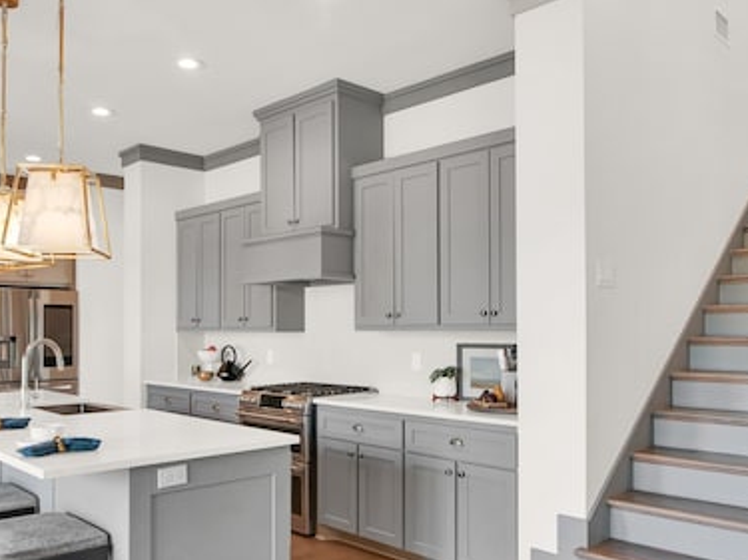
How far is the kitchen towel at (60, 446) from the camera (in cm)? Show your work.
Edge pixels: (18, 449), (101, 441)
Actual size ≈ 28.1 cm
Apparent size = √((101 − 18)² + (449 − 441)²) = 83 px
Focal length ≈ 710 px
Depth = focal length × actual size / apparent size = 710 × 28.1 / 83 = 240.4 cm
